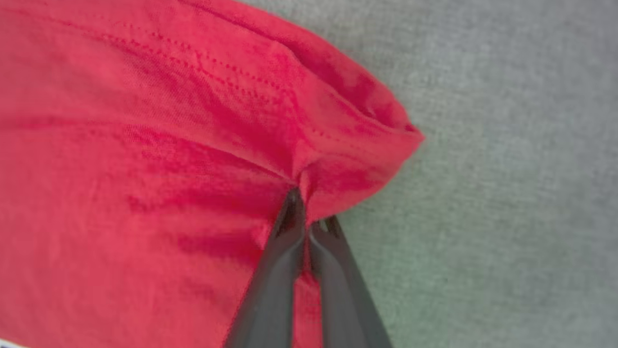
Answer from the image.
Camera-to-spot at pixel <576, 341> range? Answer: Roughly 10.6 centimetres.
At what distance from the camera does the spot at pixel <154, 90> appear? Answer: Roughly 9.1 centimetres.
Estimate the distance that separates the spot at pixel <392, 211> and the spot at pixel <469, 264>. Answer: Roughly 3.3 centimetres.
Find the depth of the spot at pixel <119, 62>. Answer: Roughly 8.9 centimetres.
